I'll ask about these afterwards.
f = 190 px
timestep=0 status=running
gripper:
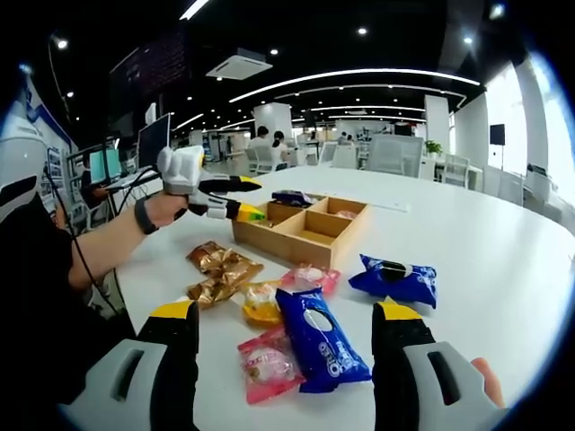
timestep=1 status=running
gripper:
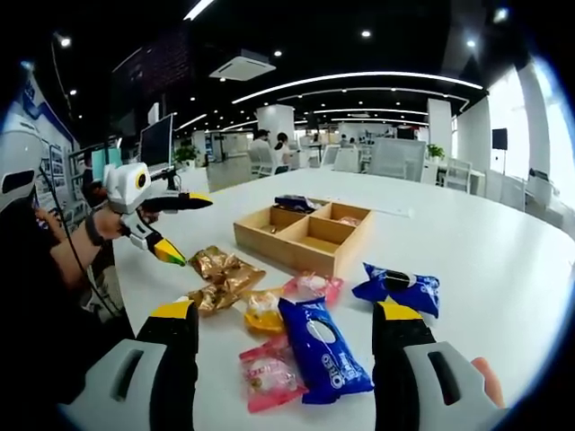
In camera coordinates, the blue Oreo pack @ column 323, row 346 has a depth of 5 inches.
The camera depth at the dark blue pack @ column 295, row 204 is 15 inches.
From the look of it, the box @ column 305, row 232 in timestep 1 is 14 inches from the camera.
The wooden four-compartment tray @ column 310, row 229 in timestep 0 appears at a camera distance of 14 inches.
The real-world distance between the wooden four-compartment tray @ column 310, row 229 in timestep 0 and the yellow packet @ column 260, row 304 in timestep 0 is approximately 8 inches.
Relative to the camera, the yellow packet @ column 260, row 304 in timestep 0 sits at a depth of 7 inches.
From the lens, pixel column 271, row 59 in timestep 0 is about 106 inches away.
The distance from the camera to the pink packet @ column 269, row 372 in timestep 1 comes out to 4 inches.
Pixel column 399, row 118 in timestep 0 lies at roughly 175 inches from the camera.
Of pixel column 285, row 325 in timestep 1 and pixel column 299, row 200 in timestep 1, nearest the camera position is pixel column 285, row 325 in timestep 1.
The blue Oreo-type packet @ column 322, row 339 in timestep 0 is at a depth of 5 inches.
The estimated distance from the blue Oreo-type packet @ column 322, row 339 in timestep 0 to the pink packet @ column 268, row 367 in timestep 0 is 2 inches.
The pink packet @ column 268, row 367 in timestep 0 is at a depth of 4 inches.
